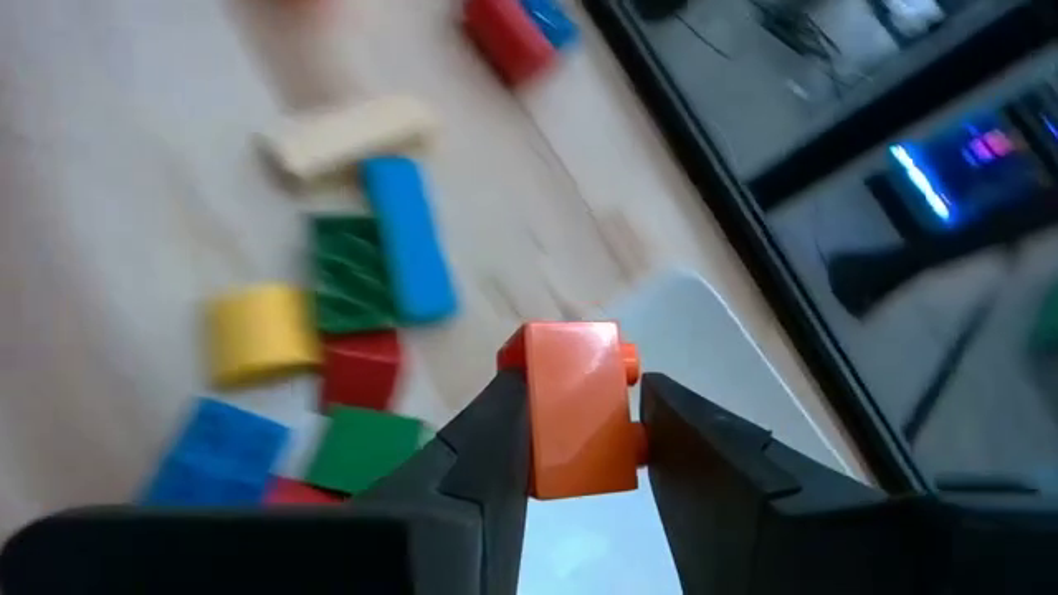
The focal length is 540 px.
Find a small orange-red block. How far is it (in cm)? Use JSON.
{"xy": [361, 356], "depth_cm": 20.3}
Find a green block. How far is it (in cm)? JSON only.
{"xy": [351, 280], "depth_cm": 21.1}
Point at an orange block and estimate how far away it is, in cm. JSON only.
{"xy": [574, 357], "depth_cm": 10.0}
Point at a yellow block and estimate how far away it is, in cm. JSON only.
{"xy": [262, 339], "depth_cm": 18.7}
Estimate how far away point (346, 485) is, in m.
0.188
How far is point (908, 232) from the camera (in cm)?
215.4
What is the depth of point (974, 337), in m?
2.403
